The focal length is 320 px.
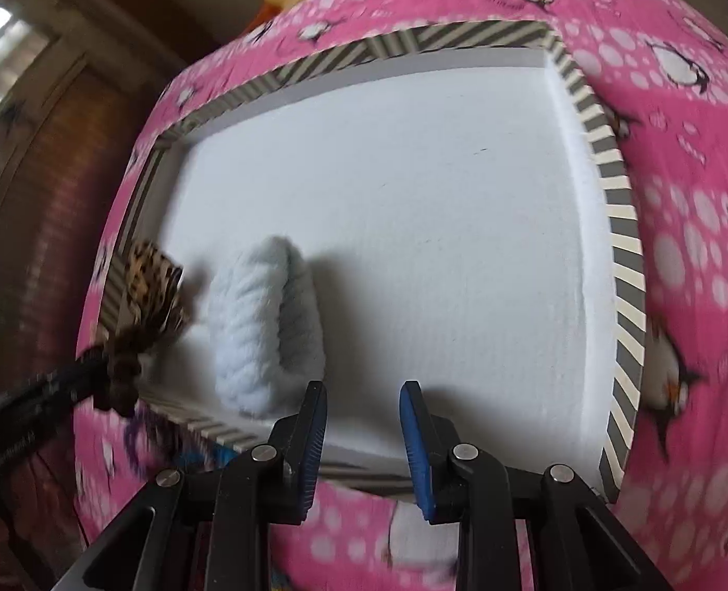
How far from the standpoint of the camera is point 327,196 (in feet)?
0.565

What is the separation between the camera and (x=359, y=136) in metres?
0.175

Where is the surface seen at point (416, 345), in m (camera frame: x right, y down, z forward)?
(0.022, 0.021, 0.132)

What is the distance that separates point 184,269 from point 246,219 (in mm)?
66

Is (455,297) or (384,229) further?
(384,229)

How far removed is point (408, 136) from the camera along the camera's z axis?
6.35 inches

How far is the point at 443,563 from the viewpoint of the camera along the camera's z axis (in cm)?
9.9

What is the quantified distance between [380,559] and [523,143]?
21.1 cm

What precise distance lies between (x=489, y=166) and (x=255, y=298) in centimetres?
12.4

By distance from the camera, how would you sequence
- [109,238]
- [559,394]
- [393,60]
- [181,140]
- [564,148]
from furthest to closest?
[109,238], [181,140], [393,60], [564,148], [559,394]

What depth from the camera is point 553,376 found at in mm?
108

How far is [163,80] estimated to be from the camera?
1.500ft

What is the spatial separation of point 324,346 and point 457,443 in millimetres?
84

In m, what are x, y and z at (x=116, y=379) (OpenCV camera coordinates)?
(-0.154, 0.050, 0.152)

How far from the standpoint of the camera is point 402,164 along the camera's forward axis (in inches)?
6.24

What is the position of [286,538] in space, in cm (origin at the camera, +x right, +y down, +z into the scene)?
(-3.9, 12.4, 12.7)

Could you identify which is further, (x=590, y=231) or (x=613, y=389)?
(x=590, y=231)

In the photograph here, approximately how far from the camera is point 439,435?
0.085m

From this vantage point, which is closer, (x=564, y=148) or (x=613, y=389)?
(x=613, y=389)

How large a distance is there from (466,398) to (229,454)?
0.420ft

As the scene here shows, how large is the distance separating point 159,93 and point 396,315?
26.74 inches

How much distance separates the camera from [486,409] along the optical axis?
0.375ft

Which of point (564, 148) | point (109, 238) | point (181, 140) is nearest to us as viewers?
point (564, 148)
